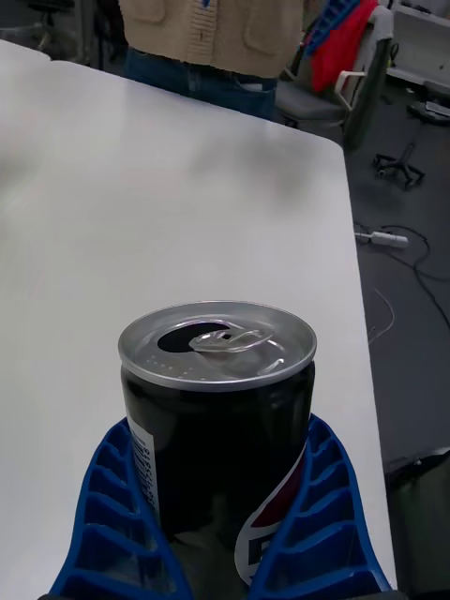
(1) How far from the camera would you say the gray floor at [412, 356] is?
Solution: roughly 1.479 m
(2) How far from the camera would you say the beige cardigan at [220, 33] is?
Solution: roughly 0.633 m
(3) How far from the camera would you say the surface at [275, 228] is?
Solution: roughly 0.465 m
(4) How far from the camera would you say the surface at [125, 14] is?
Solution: roughly 0.684 m
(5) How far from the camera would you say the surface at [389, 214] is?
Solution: roughly 2.297 m
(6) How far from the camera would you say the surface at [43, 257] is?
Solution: roughly 0.347 m
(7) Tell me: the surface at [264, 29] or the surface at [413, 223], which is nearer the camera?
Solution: the surface at [264, 29]
